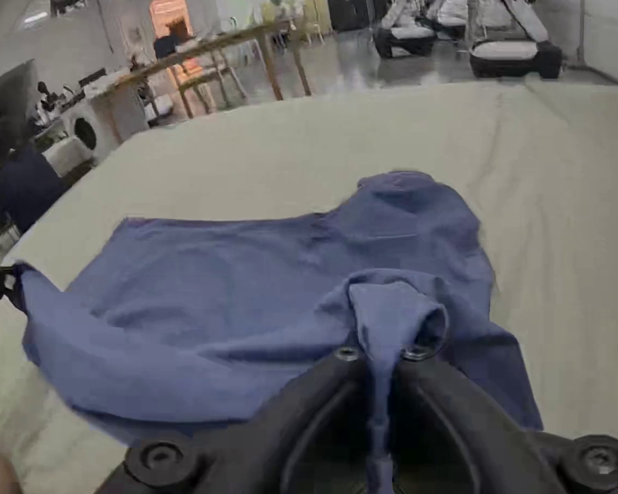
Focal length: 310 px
Q: Depth reading at the spot at (x=155, y=326)? Answer in m. Number only.
A: 0.340
Q: Depth reading at the spot at (x=374, y=37)? Answer in m. Number only.
A: 2.903
Q: Depth reading at the spot at (x=189, y=78)? Answer in m. Number only.
A: 2.744
